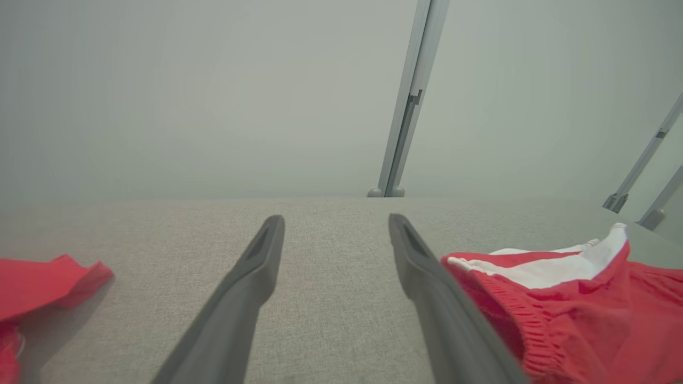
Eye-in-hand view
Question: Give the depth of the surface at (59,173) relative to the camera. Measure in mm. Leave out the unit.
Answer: 513

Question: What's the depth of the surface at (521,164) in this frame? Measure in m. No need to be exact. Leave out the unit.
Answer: 0.82

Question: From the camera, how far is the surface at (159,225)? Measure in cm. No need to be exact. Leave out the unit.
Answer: 30

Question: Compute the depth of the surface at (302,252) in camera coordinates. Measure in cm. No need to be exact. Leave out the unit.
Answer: 27

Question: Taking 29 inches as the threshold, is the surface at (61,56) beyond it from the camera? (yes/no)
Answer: no

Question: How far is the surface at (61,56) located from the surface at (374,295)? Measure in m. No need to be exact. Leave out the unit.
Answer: 0.64

